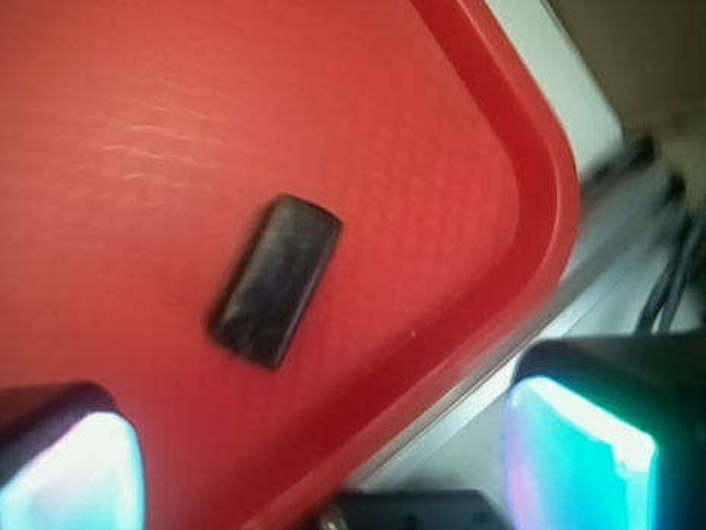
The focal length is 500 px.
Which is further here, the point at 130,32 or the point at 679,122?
the point at 679,122

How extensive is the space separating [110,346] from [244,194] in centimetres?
6.8

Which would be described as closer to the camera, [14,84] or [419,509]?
[14,84]

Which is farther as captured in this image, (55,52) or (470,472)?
(470,472)

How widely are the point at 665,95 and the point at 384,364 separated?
0.16 meters

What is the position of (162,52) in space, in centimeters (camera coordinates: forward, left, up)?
(16.4, 6.5, 7.3)

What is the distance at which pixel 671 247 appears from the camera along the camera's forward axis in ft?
0.75

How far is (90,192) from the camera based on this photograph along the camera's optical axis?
0.16m

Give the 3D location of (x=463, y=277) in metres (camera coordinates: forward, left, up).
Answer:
(0.199, -0.043, -0.005)

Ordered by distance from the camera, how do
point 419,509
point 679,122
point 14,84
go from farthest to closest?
point 679,122 > point 419,509 > point 14,84

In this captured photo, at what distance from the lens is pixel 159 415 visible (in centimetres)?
17.0

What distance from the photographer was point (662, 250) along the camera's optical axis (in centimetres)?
22.7

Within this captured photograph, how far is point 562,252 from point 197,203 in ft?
0.45

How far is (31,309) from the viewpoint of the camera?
0.16 metres

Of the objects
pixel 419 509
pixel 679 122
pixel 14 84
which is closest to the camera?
pixel 14 84

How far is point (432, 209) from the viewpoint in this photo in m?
0.20

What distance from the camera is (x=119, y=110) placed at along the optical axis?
6.33 inches

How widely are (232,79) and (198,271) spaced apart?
0.07 metres

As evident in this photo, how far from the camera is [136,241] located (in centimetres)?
16.5

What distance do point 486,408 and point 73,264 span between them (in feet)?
0.53

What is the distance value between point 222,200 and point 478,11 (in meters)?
0.12

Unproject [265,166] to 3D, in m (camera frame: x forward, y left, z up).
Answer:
(0.176, 0.031, 0.035)

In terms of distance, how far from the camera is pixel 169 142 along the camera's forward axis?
16.6cm
